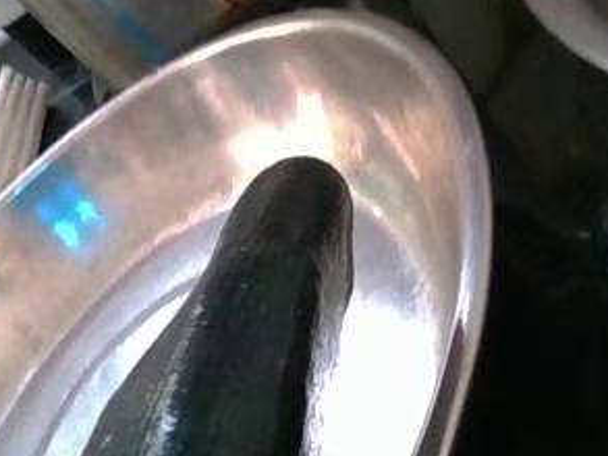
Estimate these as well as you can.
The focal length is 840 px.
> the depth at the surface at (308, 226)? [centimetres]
8.5 cm
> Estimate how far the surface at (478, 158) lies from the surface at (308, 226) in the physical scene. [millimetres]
34 mm
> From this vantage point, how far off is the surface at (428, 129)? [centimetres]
13.9 cm
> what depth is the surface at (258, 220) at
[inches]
3.3 in
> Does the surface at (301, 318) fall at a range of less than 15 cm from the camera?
Yep
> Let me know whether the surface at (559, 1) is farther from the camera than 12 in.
Nope
